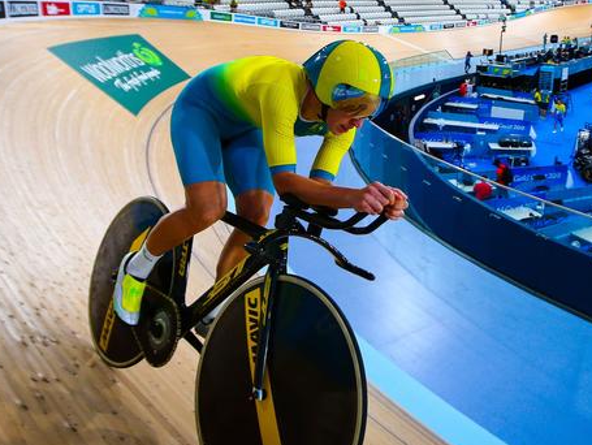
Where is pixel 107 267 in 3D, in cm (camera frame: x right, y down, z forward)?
(-70, 17, 206)

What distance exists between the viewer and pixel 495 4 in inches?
1278

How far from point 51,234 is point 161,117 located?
11.4 feet

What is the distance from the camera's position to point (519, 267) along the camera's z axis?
5190 millimetres

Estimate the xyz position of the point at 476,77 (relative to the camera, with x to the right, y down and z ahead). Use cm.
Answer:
(557, -447, 1681)

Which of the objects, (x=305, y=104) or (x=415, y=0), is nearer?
(x=305, y=104)

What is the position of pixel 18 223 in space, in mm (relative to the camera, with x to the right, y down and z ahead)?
(-1245, 2, 2494)

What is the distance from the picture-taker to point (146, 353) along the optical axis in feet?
6.00

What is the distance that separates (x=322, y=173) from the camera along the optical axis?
5.03ft

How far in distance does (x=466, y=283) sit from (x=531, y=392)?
1398 millimetres

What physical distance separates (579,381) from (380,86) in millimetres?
3217

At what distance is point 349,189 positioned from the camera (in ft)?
3.97

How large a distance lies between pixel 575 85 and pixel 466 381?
20418mm

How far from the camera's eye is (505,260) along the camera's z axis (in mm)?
5296

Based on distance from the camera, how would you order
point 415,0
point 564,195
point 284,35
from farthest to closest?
point 415,0
point 284,35
point 564,195

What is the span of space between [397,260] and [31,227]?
319 centimetres

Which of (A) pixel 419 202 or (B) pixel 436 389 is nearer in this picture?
(B) pixel 436 389

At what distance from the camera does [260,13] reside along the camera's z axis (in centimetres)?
1831

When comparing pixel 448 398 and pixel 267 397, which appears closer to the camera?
pixel 267 397

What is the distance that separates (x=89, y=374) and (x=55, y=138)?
2594mm

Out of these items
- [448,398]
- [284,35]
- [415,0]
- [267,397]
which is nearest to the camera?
[267,397]

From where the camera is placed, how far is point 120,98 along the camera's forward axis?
5874 mm

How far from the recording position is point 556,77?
59.1ft
